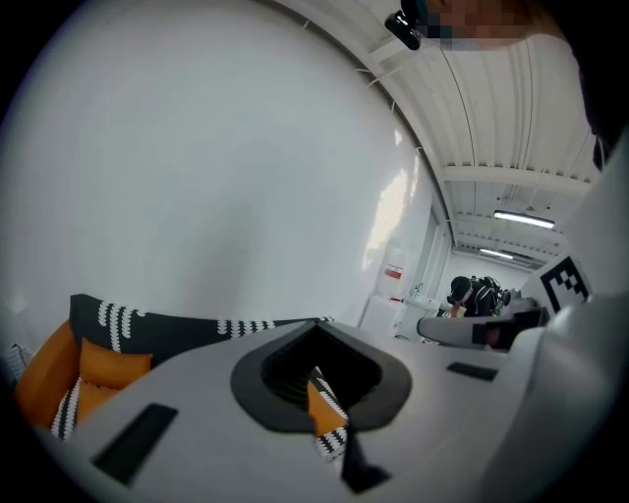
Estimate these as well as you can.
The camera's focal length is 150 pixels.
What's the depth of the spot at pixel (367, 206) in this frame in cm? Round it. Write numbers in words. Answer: ninety-nine centimetres
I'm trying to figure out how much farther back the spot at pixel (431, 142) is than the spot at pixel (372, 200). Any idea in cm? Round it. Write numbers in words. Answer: twenty-six centimetres
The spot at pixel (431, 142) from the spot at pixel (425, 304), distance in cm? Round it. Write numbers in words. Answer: two hundred centimetres
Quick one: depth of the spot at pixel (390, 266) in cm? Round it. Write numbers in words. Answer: one hundred sixteen centimetres
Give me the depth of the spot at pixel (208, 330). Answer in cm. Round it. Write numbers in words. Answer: fifty-two centimetres
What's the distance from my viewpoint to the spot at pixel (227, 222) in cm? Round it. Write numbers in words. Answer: fifty-four centimetres
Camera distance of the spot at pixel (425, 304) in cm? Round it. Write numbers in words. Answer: one hundred fifty-six centimetres
